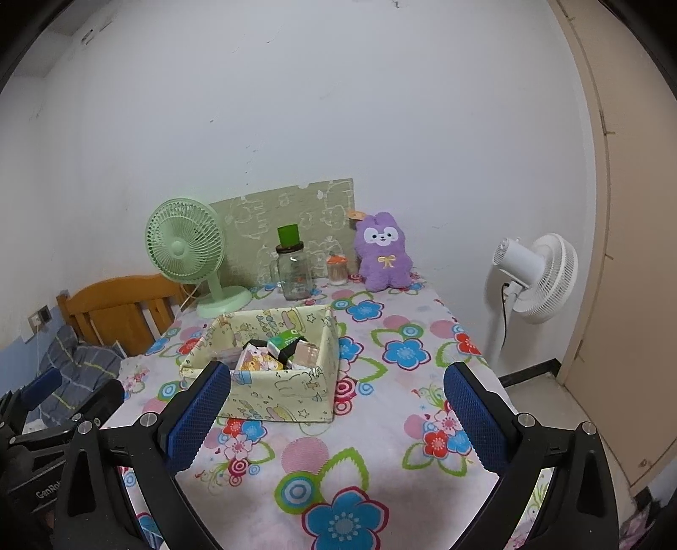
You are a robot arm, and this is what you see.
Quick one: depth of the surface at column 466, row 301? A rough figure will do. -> 0.83 m
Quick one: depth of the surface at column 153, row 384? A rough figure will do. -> 0.39 m
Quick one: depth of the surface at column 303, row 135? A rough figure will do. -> 0.62 m
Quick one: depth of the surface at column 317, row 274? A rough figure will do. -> 0.78 m
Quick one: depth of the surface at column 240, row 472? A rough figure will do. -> 0.24 m
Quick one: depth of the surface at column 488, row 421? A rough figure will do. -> 0.07 m
